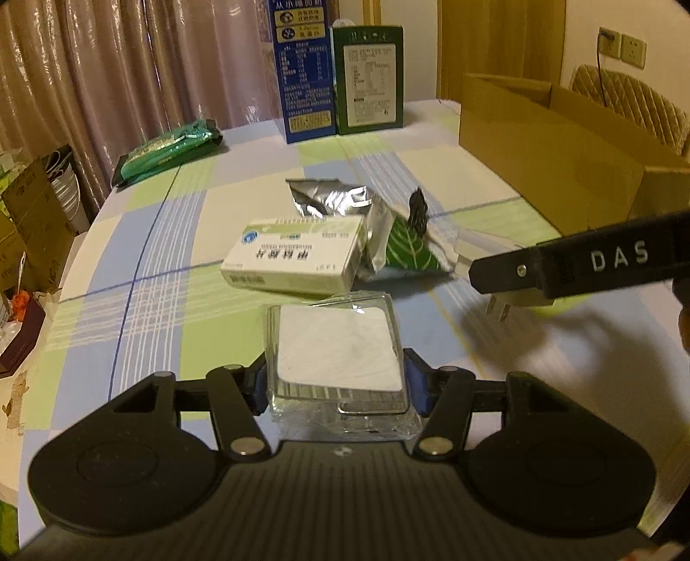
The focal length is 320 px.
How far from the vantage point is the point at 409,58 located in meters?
0.758

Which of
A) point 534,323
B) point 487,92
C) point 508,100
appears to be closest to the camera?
point 534,323

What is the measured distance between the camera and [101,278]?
0.310 meters

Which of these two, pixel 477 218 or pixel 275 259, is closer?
pixel 275 259

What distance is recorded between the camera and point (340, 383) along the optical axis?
123mm

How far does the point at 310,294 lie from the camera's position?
10.90 inches

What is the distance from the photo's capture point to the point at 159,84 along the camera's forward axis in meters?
1.040

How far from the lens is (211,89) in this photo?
1.167 meters

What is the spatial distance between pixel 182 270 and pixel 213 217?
3.73 inches

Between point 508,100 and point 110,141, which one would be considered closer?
point 508,100

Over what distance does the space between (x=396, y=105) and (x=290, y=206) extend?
313 millimetres

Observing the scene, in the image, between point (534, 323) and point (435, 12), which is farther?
point (435, 12)

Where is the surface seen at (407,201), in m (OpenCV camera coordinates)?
(0.077, -0.090, 0.375)

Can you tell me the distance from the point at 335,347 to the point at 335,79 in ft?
1.589

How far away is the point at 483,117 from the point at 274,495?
0.499 m

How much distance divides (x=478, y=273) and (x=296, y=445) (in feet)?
0.420

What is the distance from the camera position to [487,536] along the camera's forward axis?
3.5cm

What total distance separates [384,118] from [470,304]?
1.371ft

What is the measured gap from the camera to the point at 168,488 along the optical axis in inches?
1.69

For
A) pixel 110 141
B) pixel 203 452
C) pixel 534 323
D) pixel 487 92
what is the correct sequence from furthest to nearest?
pixel 110 141
pixel 487 92
pixel 534 323
pixel 203 452

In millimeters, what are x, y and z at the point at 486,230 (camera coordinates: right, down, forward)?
(159, -51, 330)

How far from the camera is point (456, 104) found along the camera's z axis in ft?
2.261

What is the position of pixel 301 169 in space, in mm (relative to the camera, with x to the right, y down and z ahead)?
(-60, -156, 450)
